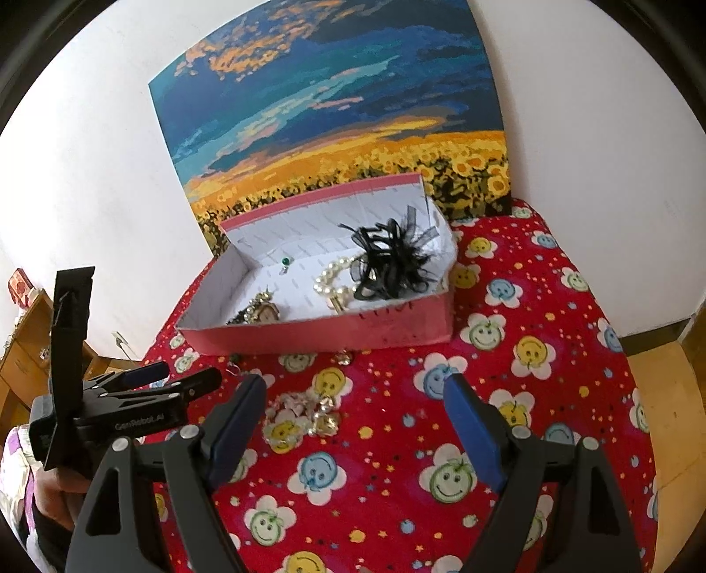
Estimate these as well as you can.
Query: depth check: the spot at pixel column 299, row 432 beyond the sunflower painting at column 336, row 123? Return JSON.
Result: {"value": false}
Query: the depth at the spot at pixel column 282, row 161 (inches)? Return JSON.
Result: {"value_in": 13.0}
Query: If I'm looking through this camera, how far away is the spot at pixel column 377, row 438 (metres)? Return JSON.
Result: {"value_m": 0.170}
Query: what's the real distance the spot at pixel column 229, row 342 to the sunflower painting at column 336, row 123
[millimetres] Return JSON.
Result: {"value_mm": 290}
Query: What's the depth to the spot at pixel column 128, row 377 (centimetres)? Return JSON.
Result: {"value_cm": 18.5}
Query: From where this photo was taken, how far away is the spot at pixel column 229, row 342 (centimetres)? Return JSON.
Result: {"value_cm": 24.8}
